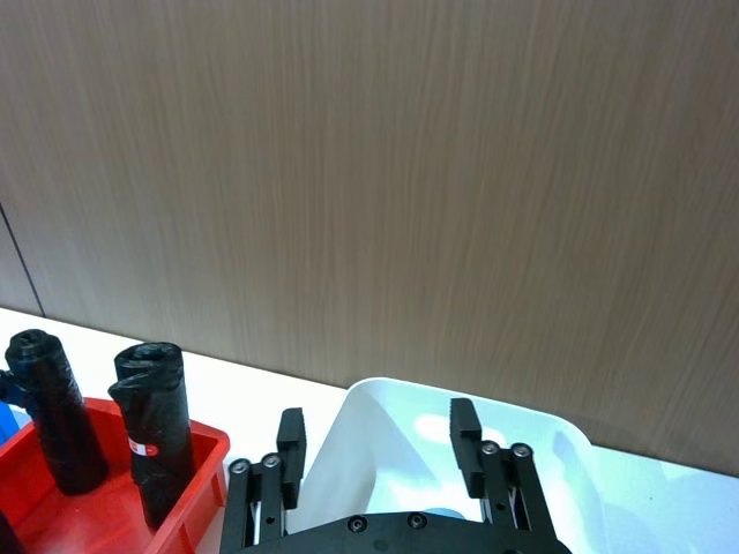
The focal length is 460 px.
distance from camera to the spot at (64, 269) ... 595mm
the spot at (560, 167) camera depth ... 364mm
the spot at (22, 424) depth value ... 481mm
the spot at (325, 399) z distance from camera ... 538mm
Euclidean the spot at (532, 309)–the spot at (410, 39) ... 262mm
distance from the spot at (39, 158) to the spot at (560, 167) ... 553mm
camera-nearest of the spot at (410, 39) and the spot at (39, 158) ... the spot at (410, 39)
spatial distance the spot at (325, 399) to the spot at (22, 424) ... 324mm
